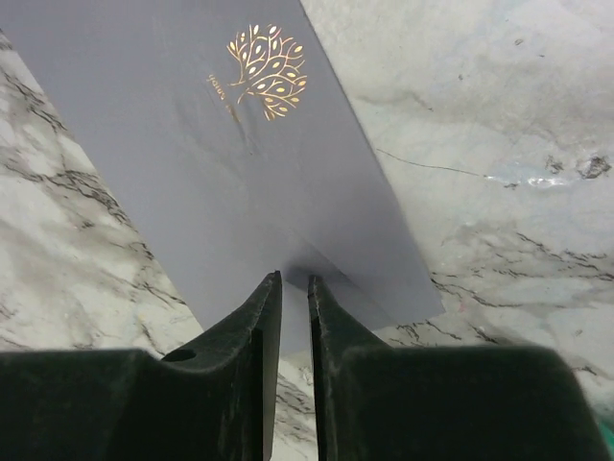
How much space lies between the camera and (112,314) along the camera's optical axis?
20.4cm

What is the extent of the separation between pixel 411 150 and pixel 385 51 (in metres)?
0.034

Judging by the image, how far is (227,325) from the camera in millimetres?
94

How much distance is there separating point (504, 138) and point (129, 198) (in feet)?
0.503

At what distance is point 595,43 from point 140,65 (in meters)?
0.152

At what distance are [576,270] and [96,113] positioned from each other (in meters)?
0.198

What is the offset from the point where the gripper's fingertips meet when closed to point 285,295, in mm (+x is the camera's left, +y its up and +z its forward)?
(5, -8, 19)

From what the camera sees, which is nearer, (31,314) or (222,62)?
(222,62)

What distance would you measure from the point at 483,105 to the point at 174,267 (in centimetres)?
14.6

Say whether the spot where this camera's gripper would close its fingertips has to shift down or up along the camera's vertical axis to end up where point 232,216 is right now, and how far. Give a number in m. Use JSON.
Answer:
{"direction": "up", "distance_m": 0.026}

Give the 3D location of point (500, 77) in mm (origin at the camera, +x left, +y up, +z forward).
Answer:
(-60, 49, 117)

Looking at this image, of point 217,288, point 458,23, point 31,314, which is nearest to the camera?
point 458,23

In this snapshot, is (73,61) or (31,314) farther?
(31,314)

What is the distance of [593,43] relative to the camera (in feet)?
0.354

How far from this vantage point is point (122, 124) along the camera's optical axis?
0.155 m

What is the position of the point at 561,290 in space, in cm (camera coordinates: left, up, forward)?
(-9.3, -2.1, 13.8)

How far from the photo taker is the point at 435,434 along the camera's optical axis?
29 millimetres

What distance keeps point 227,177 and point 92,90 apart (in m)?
0.067

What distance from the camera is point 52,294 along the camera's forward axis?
210 mm

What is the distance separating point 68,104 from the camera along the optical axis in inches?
6.24

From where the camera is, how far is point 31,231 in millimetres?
195

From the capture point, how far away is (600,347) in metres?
0.143

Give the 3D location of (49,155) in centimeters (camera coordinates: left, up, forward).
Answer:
(12.1, 3.6, 17.2)

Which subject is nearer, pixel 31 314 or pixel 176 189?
pixel 176 189

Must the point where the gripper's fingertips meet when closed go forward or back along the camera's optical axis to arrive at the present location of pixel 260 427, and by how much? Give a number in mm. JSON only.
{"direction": "back", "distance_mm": 60}

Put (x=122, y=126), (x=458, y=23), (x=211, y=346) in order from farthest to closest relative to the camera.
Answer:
1. (x=122, y=126)
2. (x=458, y=23)
3. (x=211, y=346)

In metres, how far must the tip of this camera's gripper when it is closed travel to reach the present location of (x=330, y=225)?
0.027
